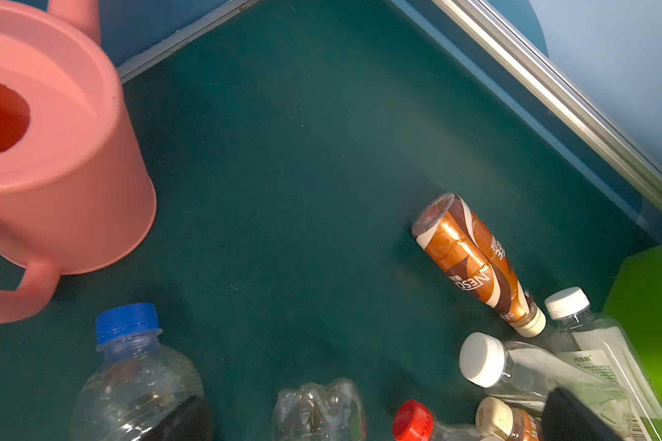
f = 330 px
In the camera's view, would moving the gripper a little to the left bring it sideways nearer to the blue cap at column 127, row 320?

yes

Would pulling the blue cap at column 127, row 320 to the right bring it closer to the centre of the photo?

yes

